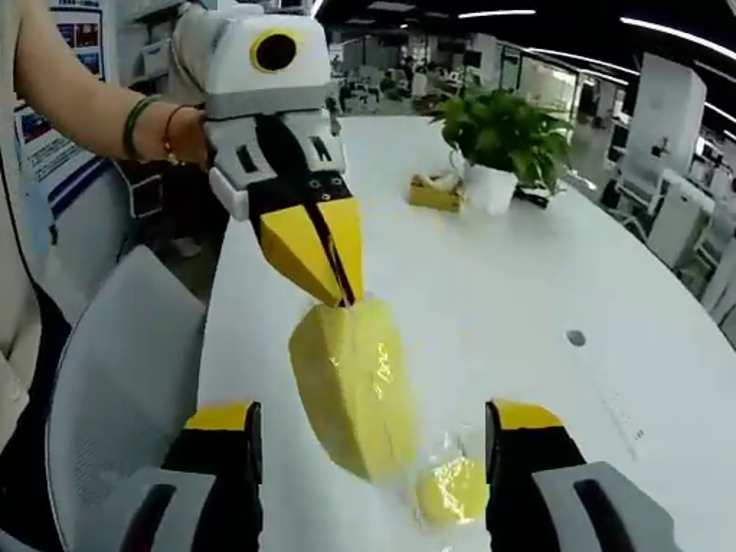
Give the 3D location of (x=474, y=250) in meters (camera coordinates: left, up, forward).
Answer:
(-0.226, 0.055, 0.616)

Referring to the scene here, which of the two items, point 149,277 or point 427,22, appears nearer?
point 149,277

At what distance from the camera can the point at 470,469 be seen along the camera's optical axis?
0.255 metres

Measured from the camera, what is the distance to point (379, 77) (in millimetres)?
4914

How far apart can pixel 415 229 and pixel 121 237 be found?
223.1cm

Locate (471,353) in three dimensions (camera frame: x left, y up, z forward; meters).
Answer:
(-0.152, -0.114, 0.418)

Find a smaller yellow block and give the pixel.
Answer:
(454,490)

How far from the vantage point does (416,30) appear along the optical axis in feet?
14.285

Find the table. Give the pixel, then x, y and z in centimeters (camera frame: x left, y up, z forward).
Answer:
(558, 248), at (-46.1, 6.5, 63.3)

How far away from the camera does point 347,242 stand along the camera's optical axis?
0.130 meters

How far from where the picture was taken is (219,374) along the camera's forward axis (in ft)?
1.241

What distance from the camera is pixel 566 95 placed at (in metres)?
4.179

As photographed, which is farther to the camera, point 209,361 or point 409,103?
point 409,103

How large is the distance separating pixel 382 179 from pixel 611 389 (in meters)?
0.800

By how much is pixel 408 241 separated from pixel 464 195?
0.806 ft

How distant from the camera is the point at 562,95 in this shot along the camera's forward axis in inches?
166.45

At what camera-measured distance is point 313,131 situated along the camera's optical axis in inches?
6.50

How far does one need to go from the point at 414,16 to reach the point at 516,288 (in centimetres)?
612.4

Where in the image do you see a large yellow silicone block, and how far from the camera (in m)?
(353, 389), 0.117 m

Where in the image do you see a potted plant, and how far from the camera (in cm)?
[497, 133], 57.7 cm

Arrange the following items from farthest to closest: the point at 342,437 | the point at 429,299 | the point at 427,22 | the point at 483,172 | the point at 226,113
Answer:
the point at 427,22
the point at 483,172
the point at 429,299
the point at 226,113
the point at 342,437
